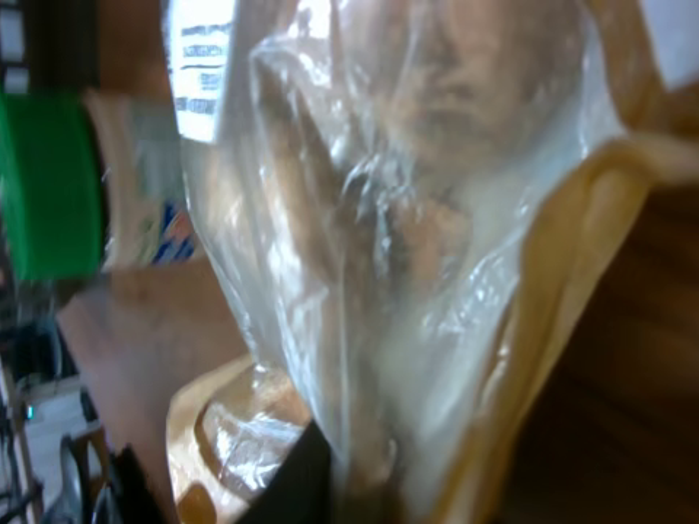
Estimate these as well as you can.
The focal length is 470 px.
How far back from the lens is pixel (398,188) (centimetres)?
10.5 centimetres or so.
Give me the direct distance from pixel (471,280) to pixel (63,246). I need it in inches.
It's about 5.4 inches.
